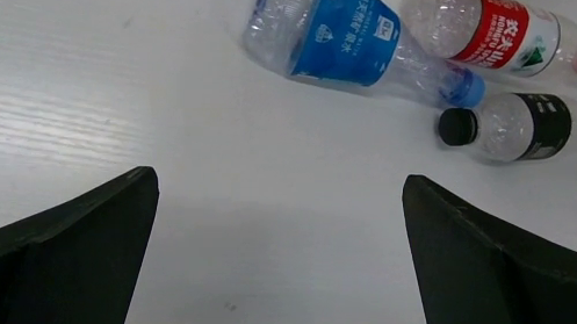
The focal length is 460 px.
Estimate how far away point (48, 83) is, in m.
0.29
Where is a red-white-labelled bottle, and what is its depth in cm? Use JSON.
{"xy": [467, 24], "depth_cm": 36.0}
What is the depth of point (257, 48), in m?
0.34
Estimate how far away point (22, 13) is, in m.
0.29
